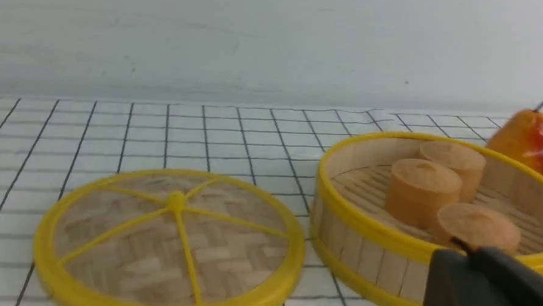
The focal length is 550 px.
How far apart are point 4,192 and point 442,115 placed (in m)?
0.61

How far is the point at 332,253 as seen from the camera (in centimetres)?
46.5

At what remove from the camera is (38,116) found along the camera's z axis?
680mm

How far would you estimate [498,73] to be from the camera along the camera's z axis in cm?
85.9

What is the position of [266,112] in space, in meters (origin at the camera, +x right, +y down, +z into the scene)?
(-0.007, -0.058, 0.779)

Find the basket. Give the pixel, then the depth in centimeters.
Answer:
[369,252], 43.0 centimeters

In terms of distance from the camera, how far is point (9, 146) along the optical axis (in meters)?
0.60

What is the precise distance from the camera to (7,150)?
592 millimetres

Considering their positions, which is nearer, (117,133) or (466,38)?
(117,133)

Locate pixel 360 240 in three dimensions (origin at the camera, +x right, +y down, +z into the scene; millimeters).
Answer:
(69, 68, 433)

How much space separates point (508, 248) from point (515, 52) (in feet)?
1.71

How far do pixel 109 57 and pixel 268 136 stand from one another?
0.845 feet

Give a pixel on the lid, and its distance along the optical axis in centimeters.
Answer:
(169, 252), 41.6 centimeters

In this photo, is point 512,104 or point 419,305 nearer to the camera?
point 419,305

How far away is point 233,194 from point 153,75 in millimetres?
340

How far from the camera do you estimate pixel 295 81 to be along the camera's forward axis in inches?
32.23

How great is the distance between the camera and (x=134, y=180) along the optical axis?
0.52 metres

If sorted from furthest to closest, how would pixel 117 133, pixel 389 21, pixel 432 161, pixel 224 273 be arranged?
pixel 389 21
pixel 117 133
pixel 432 161
pixel 224 273

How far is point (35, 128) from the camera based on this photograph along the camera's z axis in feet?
2.13
